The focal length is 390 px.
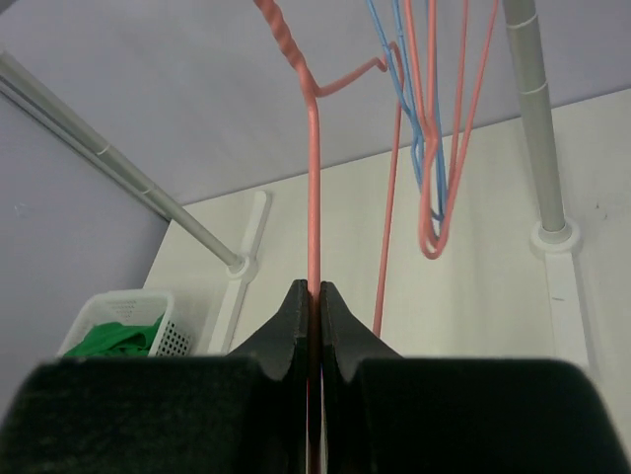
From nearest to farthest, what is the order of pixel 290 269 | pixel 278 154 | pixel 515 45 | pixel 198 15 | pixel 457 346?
pixel 515 45, pixel 457 346, pixel 198 15, pixel 290 269, pixel 278 154

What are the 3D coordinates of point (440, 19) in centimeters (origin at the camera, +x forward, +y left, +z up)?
(52.9, -16.7, 30.7)

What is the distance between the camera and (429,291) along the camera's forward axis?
1.797 feet

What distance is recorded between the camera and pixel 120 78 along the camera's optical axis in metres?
0.69

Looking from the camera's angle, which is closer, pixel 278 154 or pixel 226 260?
pixel 226 260

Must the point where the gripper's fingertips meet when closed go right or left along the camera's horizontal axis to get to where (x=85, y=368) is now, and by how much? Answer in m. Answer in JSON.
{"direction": "left", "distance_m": 0.019}

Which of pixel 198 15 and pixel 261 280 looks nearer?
pixel 198 15

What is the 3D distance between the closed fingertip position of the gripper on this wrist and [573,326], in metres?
0.40

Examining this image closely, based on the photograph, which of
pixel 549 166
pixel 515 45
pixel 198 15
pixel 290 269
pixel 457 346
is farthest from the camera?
pixel 290 269

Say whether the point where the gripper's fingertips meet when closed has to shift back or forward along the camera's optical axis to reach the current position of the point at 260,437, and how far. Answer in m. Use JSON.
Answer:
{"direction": "back", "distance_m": 0.106}

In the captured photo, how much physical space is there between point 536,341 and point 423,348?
13.4 cm

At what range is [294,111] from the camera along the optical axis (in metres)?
0.70

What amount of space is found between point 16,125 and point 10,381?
1.563 feet

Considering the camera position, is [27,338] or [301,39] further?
[27,338]

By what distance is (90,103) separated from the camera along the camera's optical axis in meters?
0.75

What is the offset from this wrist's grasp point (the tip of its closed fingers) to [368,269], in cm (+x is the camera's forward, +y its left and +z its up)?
(46.9, -8.0, -2.5)

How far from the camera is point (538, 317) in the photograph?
0.46 meters

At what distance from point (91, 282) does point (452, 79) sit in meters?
0.82

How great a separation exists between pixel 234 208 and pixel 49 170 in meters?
0.38

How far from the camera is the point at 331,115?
695 mm

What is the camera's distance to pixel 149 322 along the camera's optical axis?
741mm

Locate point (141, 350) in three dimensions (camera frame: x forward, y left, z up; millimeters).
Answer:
(607, 282, -172)

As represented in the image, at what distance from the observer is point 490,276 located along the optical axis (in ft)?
1.70

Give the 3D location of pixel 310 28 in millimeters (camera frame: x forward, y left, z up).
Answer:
(564, 14, 313)

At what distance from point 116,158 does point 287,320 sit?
0.50 meters

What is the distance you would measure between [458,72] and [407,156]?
0.17m

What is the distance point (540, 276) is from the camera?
486mm
